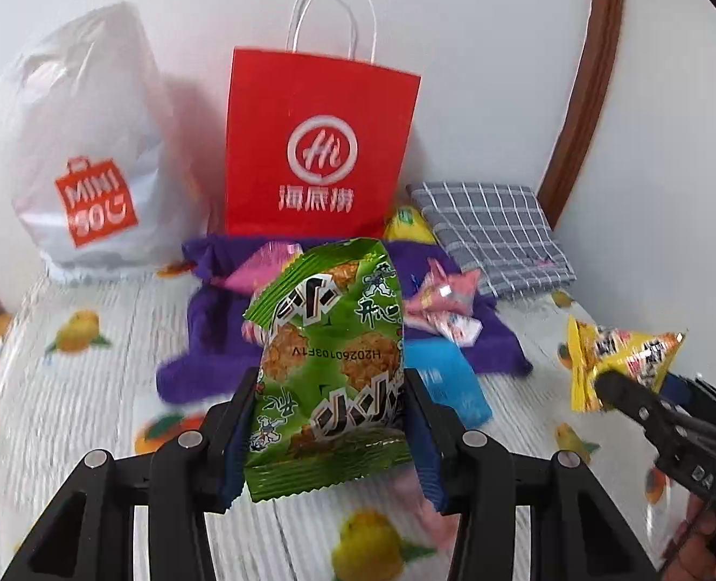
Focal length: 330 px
distance from camera to the point at (227, 36)? 0.31 m
the camera and the point at (311, 486) more than 0.2 m apart? no
Let me know the depth of the point at (216, 336). 0.28 m
Is the point at (532, 347) more remote from the camera than the point at (574, 267)? no
Guess how far the point at (335, 71) is from the lens. 0.31 m
What depth would a depth sensor at the camera report for the point at (213, 296)? 0.30 m
